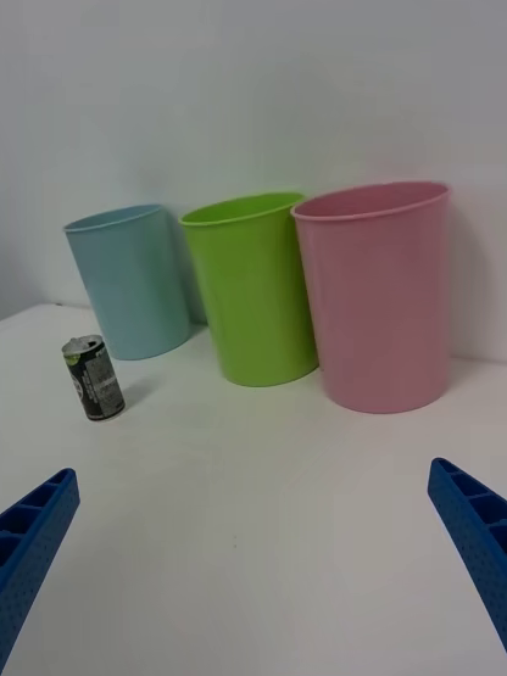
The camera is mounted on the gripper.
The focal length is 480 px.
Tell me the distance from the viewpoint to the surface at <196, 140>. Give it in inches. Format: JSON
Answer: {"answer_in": 25.7}
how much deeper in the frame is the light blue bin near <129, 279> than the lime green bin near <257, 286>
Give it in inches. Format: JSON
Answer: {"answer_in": 6.2}
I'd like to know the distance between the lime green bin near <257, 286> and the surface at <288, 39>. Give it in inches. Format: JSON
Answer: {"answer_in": 10.4}
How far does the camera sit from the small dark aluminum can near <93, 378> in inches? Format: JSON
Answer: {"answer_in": 23.0}
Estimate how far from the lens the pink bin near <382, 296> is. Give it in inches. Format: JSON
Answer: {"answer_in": 17.3}
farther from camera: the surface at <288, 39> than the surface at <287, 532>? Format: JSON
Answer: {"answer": true}
